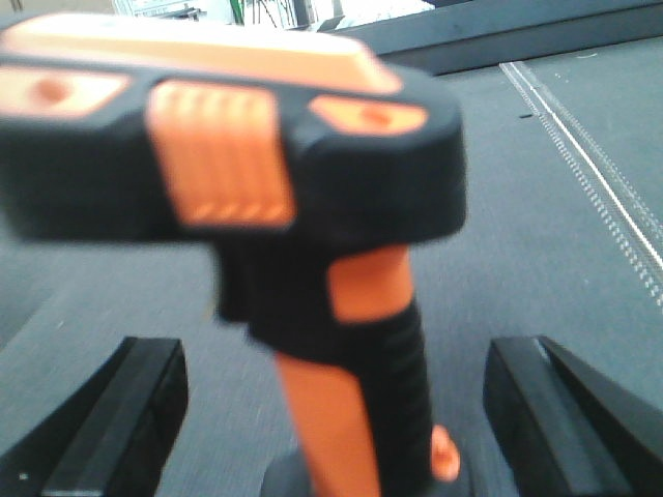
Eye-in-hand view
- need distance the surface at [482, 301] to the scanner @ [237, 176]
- Roughly 22.1 centimeters
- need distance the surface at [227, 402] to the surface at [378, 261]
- Roughly 18.0 centimeters
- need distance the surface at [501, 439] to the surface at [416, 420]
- Roughly 2.8 centimeters
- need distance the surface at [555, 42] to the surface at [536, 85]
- Roughly 12.6 centimeters
